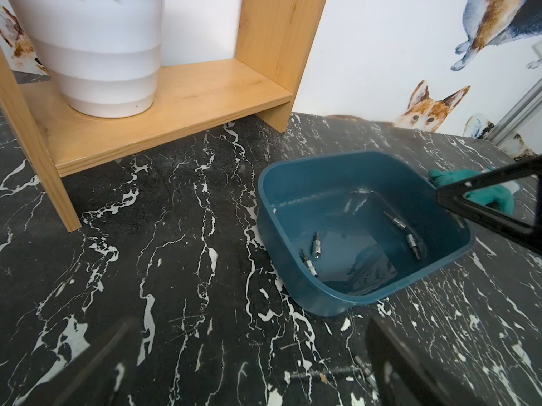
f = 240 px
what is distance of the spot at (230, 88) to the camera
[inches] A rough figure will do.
14 inches

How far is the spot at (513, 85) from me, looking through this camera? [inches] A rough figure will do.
24 inches

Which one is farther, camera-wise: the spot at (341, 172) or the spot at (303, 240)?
the spot at (341, 172)

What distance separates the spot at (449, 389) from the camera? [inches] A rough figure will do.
3 inches

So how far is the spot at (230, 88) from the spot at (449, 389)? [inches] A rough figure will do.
15 inches

